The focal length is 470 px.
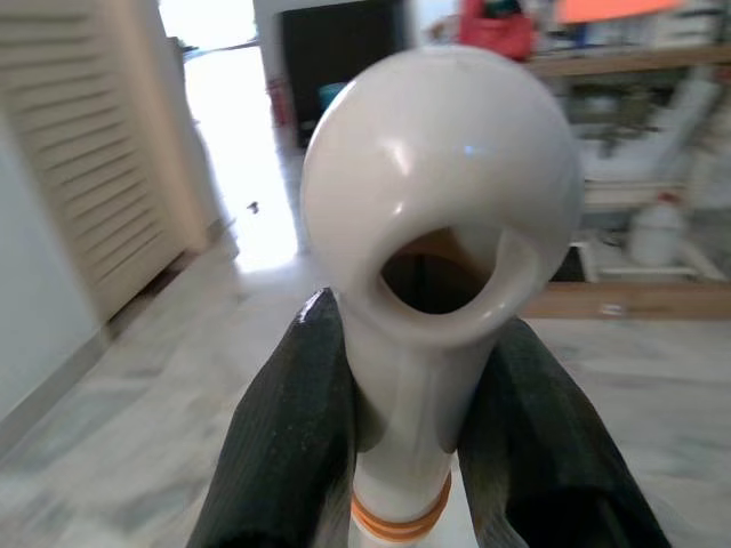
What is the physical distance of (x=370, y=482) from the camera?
89 millimetres

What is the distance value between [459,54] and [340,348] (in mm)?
43

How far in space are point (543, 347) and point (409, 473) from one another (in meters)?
0.033

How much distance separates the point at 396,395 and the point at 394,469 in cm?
2.4

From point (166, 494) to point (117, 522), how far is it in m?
0.095

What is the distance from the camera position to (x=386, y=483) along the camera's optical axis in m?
0.087

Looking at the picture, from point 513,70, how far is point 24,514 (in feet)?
4.033

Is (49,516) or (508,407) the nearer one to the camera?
(508,407)

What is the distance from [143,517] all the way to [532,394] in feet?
3.471

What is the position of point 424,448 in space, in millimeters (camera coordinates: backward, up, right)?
(-76, -29, 9)

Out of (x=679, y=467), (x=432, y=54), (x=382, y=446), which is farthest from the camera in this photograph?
(x=679, y=467)

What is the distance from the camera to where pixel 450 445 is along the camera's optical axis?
0.258 ft

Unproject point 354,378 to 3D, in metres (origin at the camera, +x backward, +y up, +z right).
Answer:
(-0.069, -0.016, -0.002)

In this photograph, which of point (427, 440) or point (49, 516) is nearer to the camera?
point (427, 440)

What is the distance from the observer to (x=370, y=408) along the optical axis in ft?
0.232

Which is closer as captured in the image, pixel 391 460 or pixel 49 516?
pixel 391 460

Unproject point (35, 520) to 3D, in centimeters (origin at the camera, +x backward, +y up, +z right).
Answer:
(-91.5, -48.8, -66.0)

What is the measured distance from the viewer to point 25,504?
0.944 metres

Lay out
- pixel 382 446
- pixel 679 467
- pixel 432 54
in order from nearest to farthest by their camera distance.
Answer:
pixel 432 54
pixel 382 446
pixel 679 467

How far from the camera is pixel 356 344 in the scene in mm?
63

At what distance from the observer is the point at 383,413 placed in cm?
7.0

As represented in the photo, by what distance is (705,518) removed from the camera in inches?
32.27

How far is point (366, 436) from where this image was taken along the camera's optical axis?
77mm
